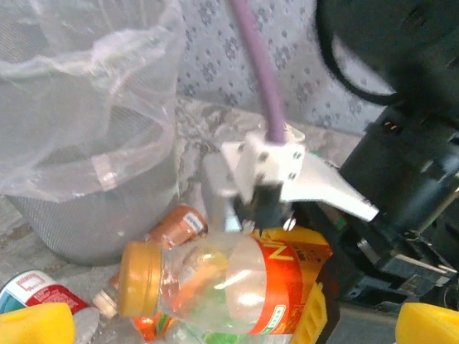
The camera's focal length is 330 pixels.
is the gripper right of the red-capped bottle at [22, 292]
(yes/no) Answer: Yes.
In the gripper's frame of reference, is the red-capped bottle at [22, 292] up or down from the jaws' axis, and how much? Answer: 17cm down.
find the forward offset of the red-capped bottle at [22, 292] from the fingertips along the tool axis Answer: About 20cm.
